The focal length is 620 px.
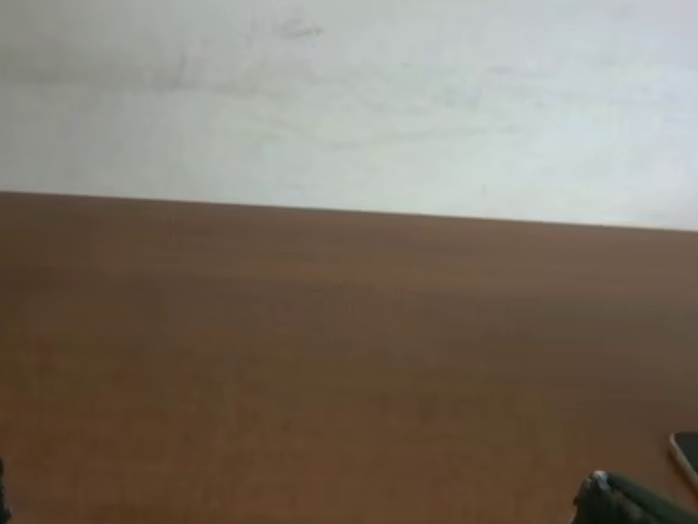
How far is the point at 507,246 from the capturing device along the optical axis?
1.909 feet

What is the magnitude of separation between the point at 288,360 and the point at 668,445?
231 millimetres

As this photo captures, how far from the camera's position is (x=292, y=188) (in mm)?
620

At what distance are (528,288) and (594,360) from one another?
9.8 cm

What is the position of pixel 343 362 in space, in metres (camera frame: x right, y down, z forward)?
(-0.005, 0.067, 0.408)

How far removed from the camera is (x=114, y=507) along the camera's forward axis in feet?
0.946

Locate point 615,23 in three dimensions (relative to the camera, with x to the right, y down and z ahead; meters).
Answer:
(0.227, -0.204, 0.549)

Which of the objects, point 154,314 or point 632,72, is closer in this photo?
point 154,314

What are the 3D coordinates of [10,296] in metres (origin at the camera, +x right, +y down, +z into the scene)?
(-0.259, 0.026, 0.448)

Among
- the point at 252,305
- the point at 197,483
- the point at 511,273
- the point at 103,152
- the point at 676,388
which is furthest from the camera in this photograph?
the point at 103,152

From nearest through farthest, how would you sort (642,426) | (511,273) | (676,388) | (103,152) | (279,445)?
1. (279,445)
2. (642,426)
3. (676,388)
4. (511,273)
5. (103,152)

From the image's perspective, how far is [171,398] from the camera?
36.2 cm

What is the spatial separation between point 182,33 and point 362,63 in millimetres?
164

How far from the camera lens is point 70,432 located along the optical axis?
32.9cm

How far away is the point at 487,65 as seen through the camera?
56.5 cm

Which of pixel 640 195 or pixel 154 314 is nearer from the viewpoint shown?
pixel 154 314

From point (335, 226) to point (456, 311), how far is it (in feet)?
0.566

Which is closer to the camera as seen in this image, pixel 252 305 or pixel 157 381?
pixel 157 381

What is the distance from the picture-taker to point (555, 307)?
1.616ft

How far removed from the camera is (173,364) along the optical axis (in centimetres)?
39.2

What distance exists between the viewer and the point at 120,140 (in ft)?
1.955

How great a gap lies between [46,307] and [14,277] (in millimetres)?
58

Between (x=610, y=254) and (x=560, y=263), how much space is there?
0.188ft
